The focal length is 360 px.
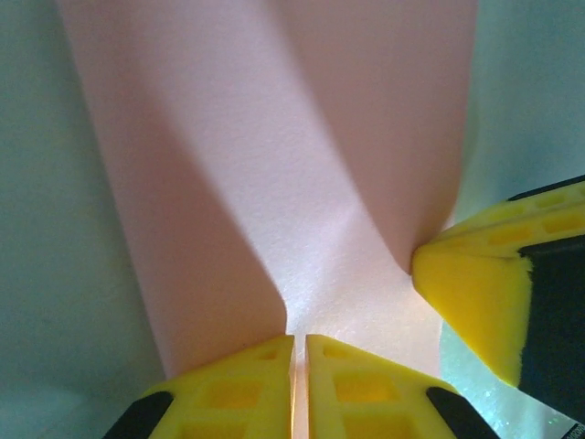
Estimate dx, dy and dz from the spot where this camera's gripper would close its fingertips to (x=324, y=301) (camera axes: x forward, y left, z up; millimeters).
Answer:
(4, -7, 13)

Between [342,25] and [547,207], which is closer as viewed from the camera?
[342,25]

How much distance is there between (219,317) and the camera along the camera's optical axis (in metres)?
0.08

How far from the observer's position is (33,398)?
0.07 meters

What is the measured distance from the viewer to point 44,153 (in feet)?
0.17

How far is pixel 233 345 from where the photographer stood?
0.09m

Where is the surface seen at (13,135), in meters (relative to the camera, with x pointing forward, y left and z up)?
(0.051, 0.040, 0.012)

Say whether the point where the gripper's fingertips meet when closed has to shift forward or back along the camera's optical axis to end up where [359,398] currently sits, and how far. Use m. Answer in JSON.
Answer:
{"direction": "back", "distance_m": 0.021}

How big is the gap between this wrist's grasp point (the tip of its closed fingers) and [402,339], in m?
0.05

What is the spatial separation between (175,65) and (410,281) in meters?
0.09

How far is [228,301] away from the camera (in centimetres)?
8.1

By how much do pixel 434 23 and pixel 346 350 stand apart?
0.08m

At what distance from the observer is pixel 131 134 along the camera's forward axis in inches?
2.32

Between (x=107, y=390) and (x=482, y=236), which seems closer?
(x=107, y=390)

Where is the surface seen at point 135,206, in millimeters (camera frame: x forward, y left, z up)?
(63, 28, 2)

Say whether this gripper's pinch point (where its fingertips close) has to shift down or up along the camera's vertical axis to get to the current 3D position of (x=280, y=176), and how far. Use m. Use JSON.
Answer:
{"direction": "up", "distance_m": 0.044}

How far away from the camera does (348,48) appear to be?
0.07 meters

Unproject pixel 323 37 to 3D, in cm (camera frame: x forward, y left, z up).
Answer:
(7.1, -0.6, 3.6)

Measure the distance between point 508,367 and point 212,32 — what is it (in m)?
0.10

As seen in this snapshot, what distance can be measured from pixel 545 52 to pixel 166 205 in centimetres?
12.6

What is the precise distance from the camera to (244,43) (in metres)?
0.06

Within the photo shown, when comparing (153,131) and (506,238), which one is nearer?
(153,131)

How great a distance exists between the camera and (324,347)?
82mm

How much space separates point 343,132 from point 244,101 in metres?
0.03

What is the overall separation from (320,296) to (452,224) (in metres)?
0.06
